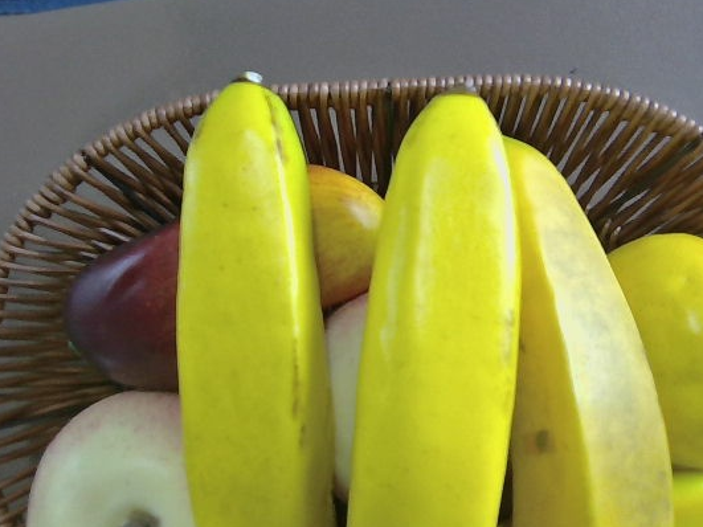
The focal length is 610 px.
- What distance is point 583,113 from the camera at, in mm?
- I'd say 208 mm.
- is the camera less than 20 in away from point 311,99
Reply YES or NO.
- YES
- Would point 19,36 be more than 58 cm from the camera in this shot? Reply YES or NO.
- NO
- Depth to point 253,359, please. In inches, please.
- I'd estimate 6.3 in.
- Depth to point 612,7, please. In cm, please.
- It's roughly 24.3 cm from the lens.
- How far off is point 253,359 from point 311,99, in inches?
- ~3.7 in
